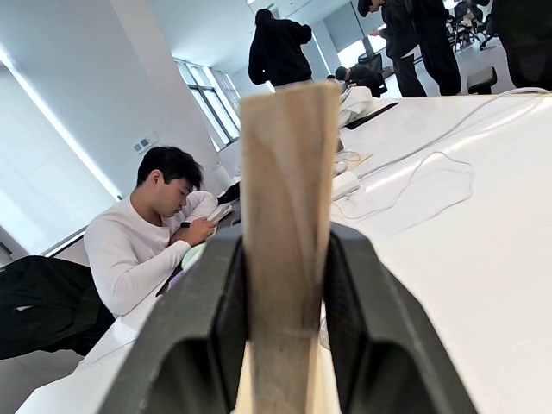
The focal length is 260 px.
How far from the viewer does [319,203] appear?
6.8cm

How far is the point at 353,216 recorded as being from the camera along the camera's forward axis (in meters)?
0.575

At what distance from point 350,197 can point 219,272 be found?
0.625 metres

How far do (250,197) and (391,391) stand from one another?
5.4cm

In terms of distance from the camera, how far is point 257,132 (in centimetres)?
6.6

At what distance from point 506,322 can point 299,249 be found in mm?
292

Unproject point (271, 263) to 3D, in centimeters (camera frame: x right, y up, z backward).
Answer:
(-0.2, -1.2, -7.3)

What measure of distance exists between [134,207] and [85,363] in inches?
22.73

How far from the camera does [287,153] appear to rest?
0.216ft

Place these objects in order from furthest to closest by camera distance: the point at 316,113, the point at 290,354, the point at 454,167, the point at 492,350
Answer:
1. the point at 454,167
2. the point at 492,350
3. the point at 290,354
4. the point at 316,113

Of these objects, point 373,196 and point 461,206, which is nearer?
point 461,206

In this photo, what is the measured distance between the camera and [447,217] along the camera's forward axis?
0.425 m

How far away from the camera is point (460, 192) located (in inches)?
18.17

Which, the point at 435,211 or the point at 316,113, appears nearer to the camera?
the point at 316,113

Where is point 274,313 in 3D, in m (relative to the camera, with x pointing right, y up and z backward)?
(-0.002, -0.028, -0.079)

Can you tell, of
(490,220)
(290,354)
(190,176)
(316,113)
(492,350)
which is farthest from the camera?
(190,176)

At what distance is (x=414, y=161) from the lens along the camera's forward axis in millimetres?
645

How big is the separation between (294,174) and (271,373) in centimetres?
6.7

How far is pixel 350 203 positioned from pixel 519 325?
416mm

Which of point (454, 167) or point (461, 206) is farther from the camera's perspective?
point (454, 167)

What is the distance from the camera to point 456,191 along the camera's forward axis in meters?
0.468

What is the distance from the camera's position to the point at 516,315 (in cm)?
25.1

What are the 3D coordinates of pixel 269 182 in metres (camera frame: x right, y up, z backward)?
(-0.003, 0.010, -0.068)
